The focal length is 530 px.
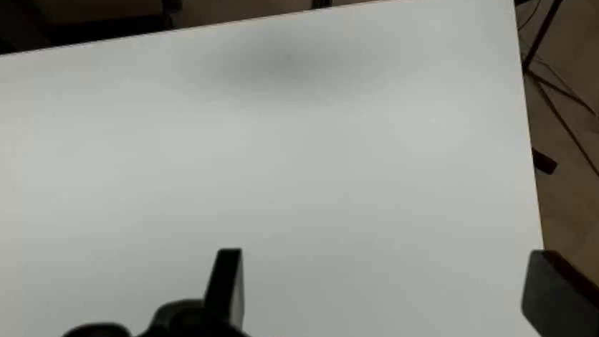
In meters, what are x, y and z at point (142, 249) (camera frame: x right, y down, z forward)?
(-0.187, 0.096, 0.617)

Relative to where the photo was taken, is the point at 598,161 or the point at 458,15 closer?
the point at 458,15

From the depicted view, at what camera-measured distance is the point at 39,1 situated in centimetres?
130.6

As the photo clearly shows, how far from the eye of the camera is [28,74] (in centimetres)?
57.7

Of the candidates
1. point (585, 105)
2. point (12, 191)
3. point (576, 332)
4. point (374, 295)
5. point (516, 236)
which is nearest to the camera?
point (576, 332)

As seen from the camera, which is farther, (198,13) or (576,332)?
(198,13)

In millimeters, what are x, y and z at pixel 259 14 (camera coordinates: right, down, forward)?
(-106, -404, 1420)

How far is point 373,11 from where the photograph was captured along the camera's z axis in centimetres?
68.3

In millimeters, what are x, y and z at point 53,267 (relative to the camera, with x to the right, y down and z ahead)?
(-282, 113, 591)

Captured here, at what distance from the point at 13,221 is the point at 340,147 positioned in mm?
395

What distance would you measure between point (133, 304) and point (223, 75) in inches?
11.57

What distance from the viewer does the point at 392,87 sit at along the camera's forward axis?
695 millimetres

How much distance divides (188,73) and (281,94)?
11.4cm

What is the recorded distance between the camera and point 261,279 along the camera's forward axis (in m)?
0.66

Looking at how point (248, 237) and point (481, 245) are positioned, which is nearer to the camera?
point (248, 237)

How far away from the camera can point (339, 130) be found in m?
0.68

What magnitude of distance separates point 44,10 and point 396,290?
1112mm

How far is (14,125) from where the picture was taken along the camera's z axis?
1.887 feet

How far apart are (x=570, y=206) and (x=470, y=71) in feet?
4.22

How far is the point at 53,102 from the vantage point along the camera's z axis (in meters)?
0.58

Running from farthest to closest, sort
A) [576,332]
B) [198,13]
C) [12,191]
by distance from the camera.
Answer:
1. [198,13]
2. [12,191]
3. [576,332]

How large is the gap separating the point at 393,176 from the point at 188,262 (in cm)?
28.9

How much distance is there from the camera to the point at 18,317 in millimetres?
582
